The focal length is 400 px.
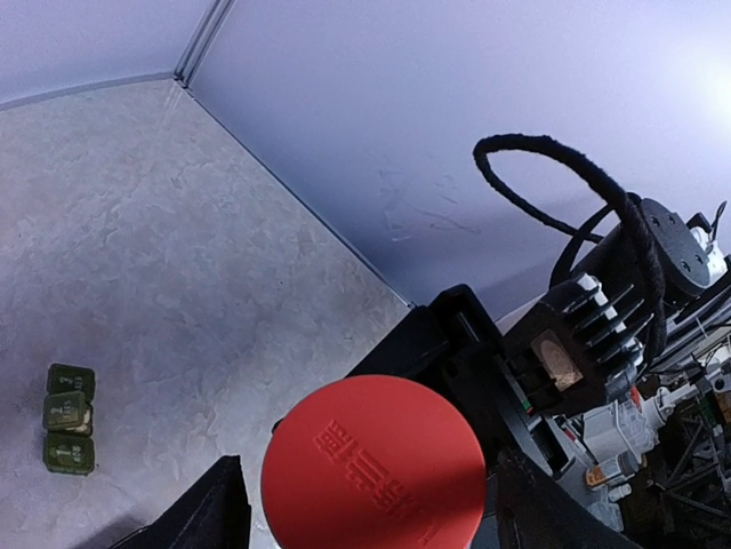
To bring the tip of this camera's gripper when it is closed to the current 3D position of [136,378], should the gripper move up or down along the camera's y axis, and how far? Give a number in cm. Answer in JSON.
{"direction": "down", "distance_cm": 4.3}

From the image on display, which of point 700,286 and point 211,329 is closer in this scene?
point 700,286

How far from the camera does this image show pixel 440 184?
0.638 m

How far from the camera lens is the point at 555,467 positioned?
147mm

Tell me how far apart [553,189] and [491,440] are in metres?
0.522

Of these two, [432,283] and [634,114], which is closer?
[634,114]

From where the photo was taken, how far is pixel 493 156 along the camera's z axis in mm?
585

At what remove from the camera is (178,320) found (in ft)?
1.263

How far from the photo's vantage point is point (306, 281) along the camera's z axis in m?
0.544

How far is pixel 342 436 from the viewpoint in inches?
3.21

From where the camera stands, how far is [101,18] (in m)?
0.421

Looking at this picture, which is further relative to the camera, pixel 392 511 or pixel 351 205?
pixel 351 205

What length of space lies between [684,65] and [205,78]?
0.846m

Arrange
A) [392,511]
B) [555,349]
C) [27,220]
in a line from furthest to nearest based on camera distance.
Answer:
1. [27,220]
2. [555,349]
3. [392,511]

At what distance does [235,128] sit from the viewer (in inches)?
28.56

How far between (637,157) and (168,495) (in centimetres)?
71.4

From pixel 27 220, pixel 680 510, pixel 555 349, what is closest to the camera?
pixel 555 349

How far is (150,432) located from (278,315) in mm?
216

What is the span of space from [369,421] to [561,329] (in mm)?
53

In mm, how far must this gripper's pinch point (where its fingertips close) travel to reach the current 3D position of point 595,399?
63

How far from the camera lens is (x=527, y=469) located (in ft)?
0.258

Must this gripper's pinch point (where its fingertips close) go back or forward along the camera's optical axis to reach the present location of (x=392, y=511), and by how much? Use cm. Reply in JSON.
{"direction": "back", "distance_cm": 1.9}

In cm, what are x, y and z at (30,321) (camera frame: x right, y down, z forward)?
(-30.3, 4.2, 27.3)

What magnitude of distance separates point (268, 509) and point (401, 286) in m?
0.680

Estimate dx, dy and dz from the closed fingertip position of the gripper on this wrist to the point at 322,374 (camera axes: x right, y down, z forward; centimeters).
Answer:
(-5.3, 6.6, 36.9)

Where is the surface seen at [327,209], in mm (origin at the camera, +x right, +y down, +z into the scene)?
(-73, -120, 734)

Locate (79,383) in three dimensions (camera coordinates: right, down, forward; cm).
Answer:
(-23.0, 8.7, 25.9)
